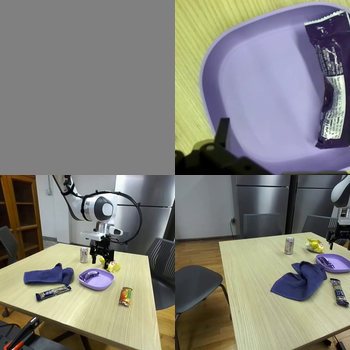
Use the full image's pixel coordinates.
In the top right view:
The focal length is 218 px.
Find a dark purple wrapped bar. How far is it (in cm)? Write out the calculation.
Location: (332, 55)
Endpoints: (328, 15), (339, 147)
Apparent size = √((339 - 328)² + (147 - 15)²) = 132 px
Real size ≈ 13.8 cm
Depth = focal length × real size / apparent size = 218 × 13.8 / 132 = 22.8 cm
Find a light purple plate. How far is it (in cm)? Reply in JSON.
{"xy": [264, 85], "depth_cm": 25.3}
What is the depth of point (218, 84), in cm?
25.1
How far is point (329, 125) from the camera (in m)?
0.231
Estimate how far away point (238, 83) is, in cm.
25.3
